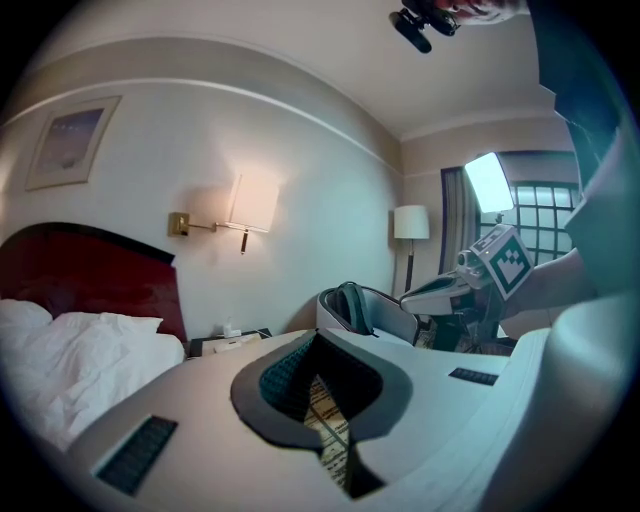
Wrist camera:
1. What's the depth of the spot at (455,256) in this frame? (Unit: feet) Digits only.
5.1
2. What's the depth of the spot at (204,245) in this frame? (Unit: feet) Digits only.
2.5
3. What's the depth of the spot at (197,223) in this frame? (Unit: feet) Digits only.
2.4
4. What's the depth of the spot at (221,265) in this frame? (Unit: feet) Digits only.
2.7
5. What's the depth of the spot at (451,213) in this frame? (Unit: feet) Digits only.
5.2
